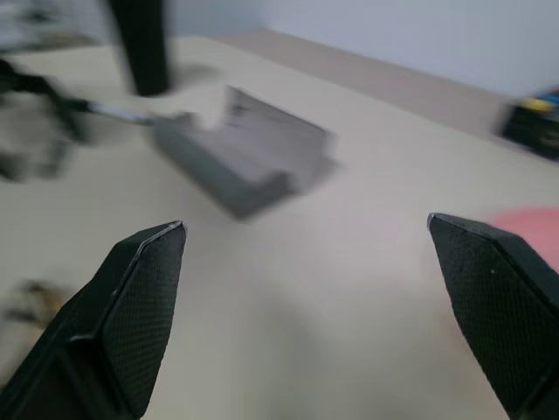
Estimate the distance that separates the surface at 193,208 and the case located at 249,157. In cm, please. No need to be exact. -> about 9 cm
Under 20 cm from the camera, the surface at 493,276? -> yes
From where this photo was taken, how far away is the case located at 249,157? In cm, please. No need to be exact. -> about 34 cm
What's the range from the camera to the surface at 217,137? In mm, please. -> about 367 mm
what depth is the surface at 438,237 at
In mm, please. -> about 96 mm
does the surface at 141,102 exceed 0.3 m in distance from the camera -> yes
